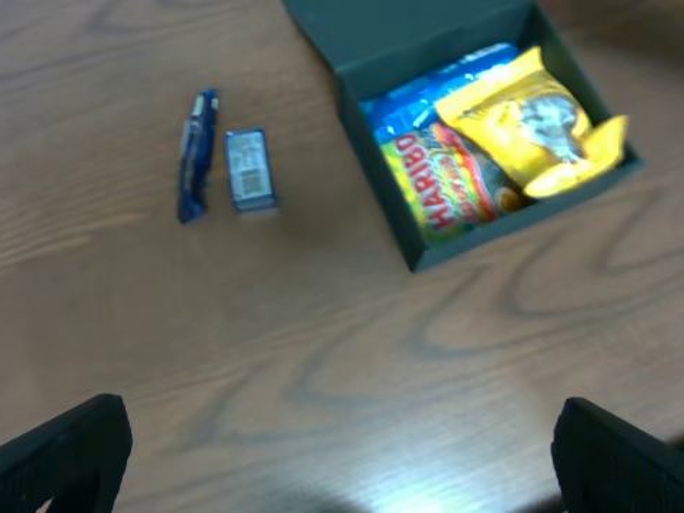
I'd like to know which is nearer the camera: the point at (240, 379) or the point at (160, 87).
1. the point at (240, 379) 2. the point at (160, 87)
1
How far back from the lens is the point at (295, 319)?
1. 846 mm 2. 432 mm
2
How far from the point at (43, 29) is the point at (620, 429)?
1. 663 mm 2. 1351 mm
1
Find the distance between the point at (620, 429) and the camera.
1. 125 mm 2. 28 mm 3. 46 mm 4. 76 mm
4
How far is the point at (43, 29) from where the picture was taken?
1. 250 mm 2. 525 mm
2
